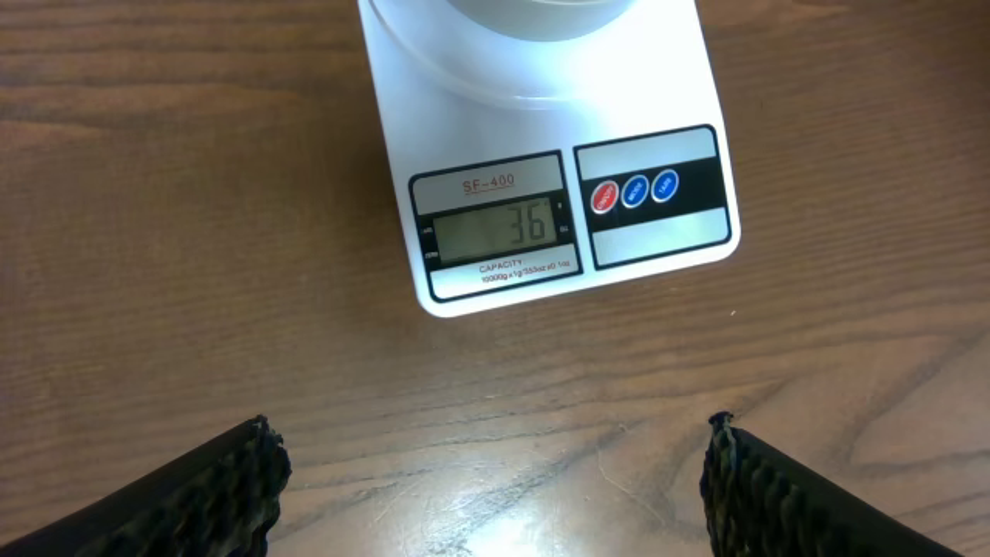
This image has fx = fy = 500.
Input: In the gripper's own coordinates, how far up or down is the scale at x=554, y=136 from its approach axis?
[A] 3.2 cm up
[B] 3.2 cm down
Output: [A] 3.2 cm up
Input: Quick one: lateral offset from the jaws to the scale at x=554, y=136?
[A] 2.5 cm right
[B] 2.5 cm left
Output: [A] 2.5 cm right
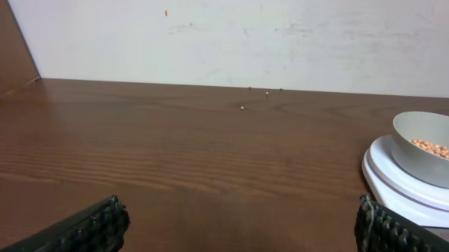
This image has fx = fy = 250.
Input: Quick one: lateral offset from the jaws to the bowl at x=434, y=127?
[A] 26.7 cm right
[B] 26.7 cm left
Output: [A] 26.7 cm right
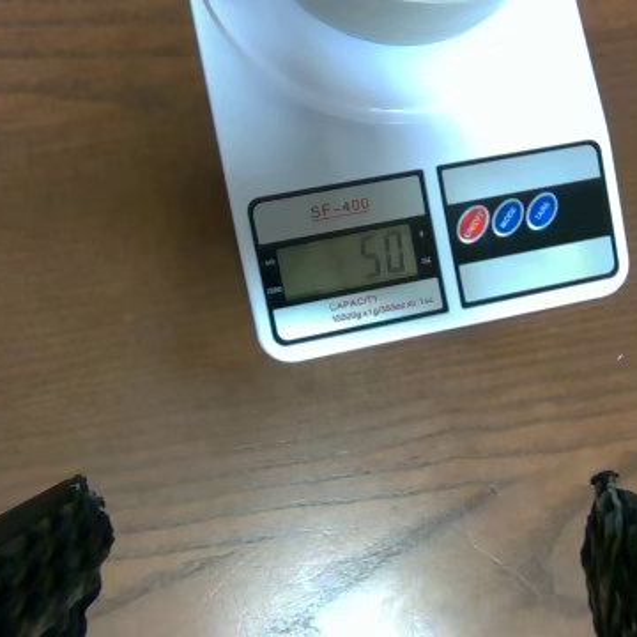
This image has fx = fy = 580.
Input: Quick one: lateral offset from the jaws to the scale at x=420, y=161?
[A] 2.7 cm right
[B] 2.7 cm left
Output: [A] 2.7 cm right
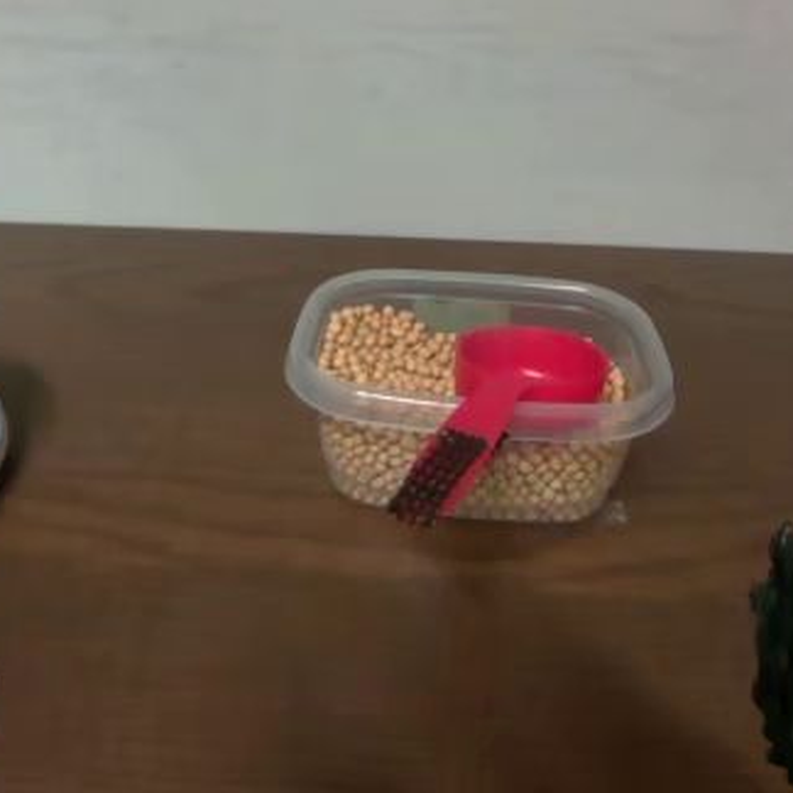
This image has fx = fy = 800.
Input: Quick one: lateral offset from the jaws to the red scoop at x=556, y=353?
[A] 9.2 cm left
[B] 9.2 cm right
Output: [B] 9.2 cm right
